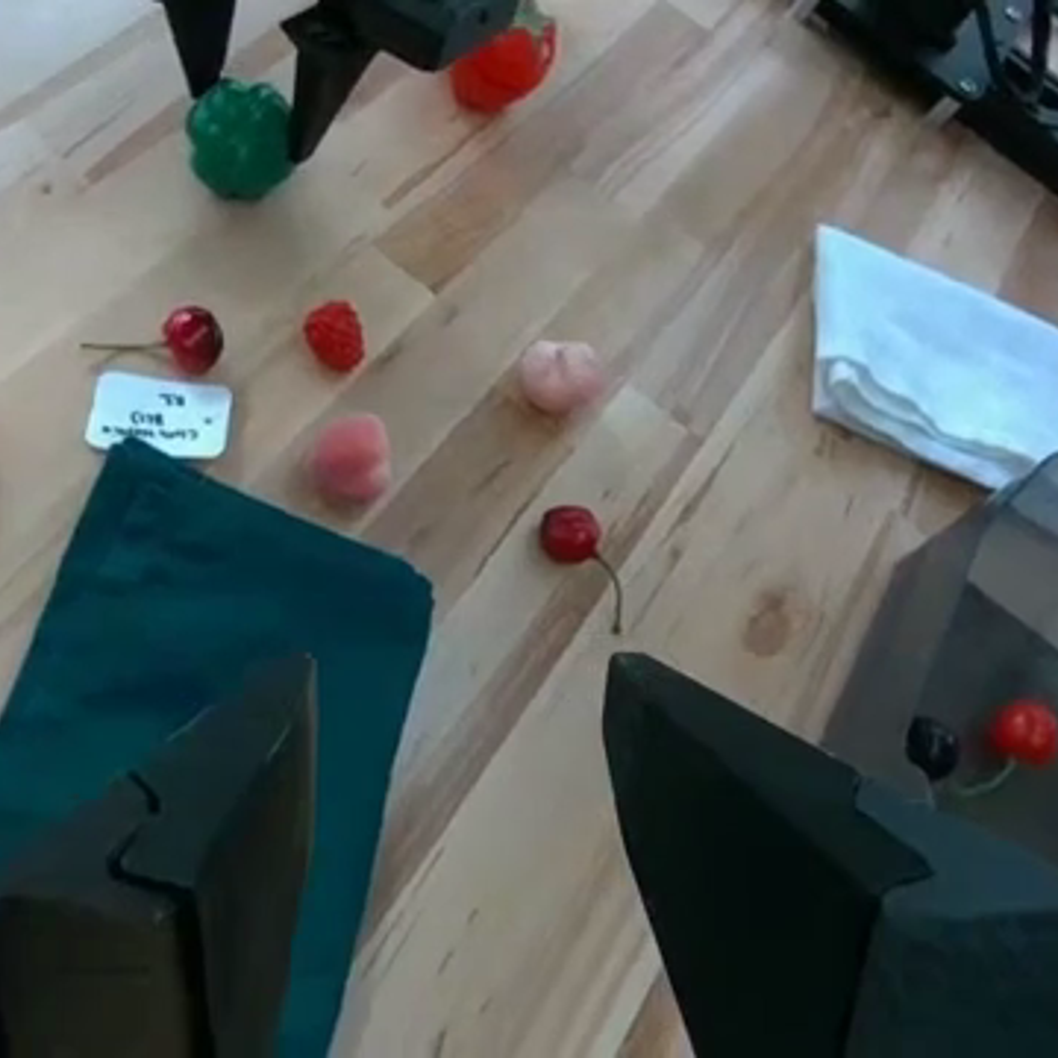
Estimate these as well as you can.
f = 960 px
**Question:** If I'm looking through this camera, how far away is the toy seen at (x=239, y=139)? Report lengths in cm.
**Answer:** Maybe 37.8 cm.

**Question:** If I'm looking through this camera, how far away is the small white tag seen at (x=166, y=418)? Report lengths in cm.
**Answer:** Maybe 35.5 cm.

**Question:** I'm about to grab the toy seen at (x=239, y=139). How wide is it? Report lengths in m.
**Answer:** I'd put it at 0.039 m.

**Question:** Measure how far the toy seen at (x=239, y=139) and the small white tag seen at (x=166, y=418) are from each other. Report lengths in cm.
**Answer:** Around 11.9 cm, point to point.

